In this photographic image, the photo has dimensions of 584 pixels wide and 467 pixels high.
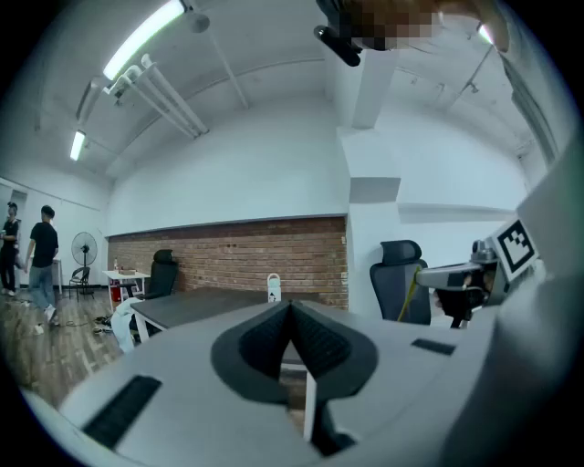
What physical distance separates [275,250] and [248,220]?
0.368m

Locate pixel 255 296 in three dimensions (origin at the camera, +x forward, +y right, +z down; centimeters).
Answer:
(104.0, -30.4, 51.6)

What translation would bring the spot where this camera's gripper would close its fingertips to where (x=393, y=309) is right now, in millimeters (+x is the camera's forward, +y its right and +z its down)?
(562, 615, 417)

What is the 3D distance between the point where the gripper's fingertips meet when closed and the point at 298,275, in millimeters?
1124

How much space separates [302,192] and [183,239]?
1516 millimetres

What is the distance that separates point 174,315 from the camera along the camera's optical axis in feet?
1.801

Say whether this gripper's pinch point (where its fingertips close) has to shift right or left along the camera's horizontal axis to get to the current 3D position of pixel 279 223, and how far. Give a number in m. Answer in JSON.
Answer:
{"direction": "left", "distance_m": 0.129}

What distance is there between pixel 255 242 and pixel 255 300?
547 millimetres

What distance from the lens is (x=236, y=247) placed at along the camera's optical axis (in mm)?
1316

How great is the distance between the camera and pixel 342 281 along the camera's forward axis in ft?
3.679

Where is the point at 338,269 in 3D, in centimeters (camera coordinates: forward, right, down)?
(114.5, 39.7, 31.5)

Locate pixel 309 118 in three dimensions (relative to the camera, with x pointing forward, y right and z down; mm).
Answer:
(1299, 198, -1323)

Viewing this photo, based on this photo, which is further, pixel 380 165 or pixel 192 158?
pixel 192 158

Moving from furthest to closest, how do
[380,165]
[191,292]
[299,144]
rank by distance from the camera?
[299,144]
[191,292]
[380,165]

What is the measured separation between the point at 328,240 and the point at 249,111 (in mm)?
1965

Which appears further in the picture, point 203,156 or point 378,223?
point 203,156

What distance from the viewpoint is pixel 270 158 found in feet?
4.157

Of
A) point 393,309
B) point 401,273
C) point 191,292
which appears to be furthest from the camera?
point 191,292

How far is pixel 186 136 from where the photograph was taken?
161.4cm

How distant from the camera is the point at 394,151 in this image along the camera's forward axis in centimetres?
94.4

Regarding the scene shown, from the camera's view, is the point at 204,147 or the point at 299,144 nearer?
the point at 299,144

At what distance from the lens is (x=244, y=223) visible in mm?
1346

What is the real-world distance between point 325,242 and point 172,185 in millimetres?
2046

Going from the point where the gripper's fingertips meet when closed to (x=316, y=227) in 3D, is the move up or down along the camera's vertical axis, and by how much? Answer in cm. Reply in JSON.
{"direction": "up", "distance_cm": 10.7}

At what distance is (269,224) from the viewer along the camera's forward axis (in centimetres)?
130.2

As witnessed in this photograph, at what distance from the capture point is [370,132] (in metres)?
0.932

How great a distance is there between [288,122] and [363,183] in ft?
3.749
